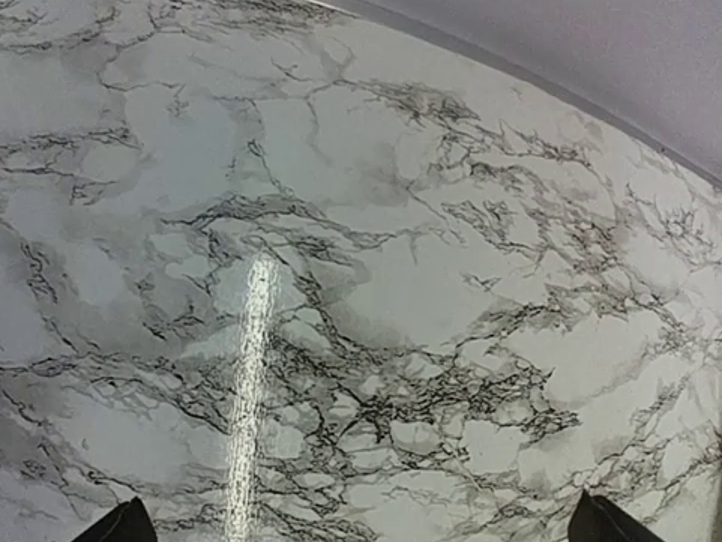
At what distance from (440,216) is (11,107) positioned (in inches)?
12.53

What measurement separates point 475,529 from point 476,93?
0.361m

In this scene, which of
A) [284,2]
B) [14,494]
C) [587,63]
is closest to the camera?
[14,494]

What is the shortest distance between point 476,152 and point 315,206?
6.13 inches

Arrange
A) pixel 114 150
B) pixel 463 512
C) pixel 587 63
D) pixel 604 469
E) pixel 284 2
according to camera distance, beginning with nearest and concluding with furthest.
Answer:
pixel 114 150 < pixel 463 512 < pixel 284 2 < pixel 604 469 < pixel 587 63

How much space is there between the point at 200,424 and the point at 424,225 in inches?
8.21

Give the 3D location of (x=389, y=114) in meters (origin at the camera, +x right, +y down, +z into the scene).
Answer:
(0.022, -0.122, 0.382)

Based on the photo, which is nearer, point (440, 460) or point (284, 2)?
point (440, 460)

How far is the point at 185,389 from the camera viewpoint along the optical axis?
280 mm

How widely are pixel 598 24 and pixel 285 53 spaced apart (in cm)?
28.7

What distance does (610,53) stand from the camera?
0.431 metres

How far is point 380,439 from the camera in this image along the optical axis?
322 millimetres

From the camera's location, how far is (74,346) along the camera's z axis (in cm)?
25.9

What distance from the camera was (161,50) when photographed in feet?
1.041

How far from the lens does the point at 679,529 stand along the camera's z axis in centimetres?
42.9

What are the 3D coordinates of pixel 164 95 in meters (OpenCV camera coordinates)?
(-0.133, -0.119, 0.312)

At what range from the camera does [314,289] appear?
326 mm

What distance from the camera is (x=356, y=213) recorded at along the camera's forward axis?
1.152 ft

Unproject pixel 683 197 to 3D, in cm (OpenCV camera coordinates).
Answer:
(40.8, -9.3, 54.7)

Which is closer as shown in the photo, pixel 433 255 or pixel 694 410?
pixel 433 255

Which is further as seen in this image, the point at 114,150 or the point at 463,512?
the point at 463,512

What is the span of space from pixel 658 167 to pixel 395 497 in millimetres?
487

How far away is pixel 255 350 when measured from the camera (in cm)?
30.3
